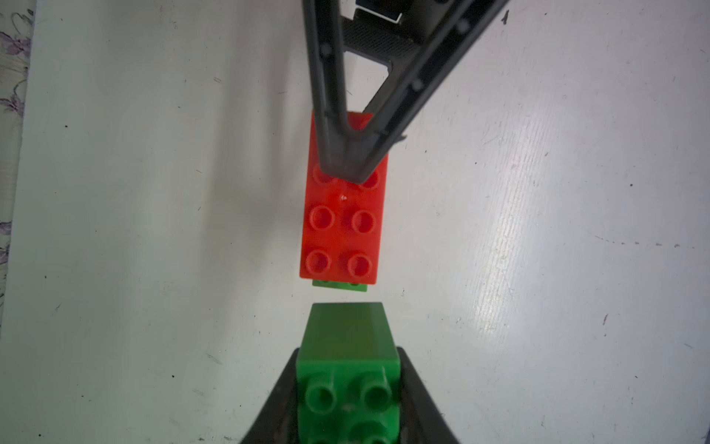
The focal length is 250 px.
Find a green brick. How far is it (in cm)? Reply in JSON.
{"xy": [348, 358], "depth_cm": 7.5}
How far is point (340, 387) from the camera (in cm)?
7.4
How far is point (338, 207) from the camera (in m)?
0.096
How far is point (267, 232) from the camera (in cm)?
23.9
